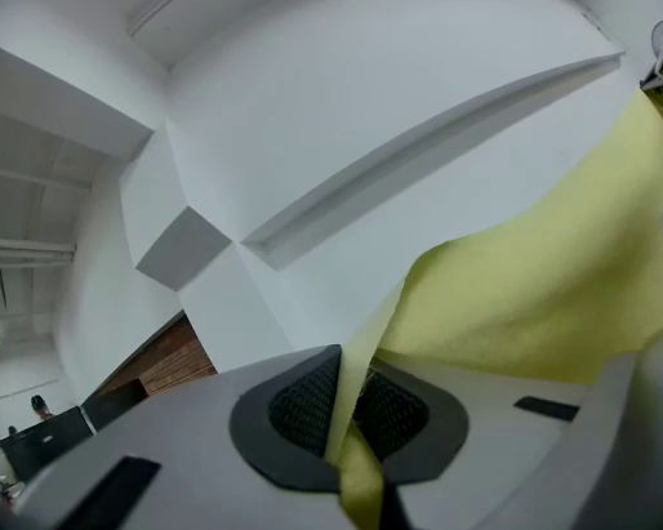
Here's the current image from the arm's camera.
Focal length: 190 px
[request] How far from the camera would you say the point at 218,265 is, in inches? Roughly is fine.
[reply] 27
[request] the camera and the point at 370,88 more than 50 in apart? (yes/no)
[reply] No.
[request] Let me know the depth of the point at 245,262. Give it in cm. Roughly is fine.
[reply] 66
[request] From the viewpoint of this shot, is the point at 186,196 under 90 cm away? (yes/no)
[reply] Yes.
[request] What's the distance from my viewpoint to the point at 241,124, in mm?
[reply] 654
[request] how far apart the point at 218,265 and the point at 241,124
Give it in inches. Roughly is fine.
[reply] 23
